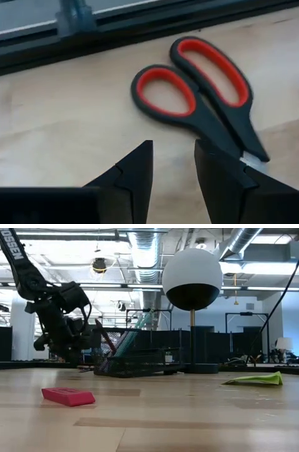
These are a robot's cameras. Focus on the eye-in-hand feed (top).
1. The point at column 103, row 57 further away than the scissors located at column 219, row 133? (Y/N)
Y
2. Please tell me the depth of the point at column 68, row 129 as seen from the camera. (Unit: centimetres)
approximately 13.6 cm
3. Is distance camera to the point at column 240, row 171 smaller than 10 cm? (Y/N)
Y
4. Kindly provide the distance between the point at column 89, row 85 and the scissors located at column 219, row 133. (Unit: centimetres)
approximately 9.5 cm
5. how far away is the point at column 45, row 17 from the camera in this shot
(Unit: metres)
approximately 0.155 m
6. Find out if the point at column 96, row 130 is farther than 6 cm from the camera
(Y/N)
Y
